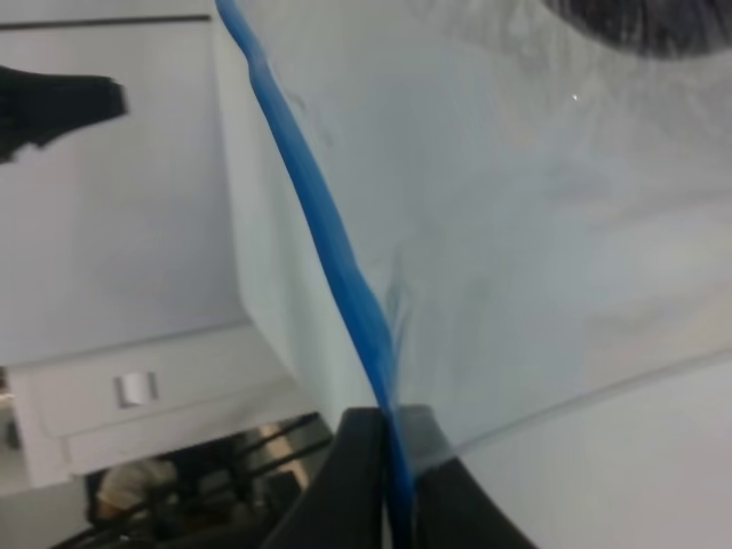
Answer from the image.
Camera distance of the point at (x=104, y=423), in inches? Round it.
50 inches.
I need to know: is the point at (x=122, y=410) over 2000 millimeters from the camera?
No.
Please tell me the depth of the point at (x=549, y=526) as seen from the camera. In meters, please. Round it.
0.31 meters.
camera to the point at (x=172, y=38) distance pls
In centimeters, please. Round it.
73 centimeters.
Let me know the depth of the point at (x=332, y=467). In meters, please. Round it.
0.09 meters.
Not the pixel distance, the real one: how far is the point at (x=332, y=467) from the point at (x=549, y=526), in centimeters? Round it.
25 centimeters.
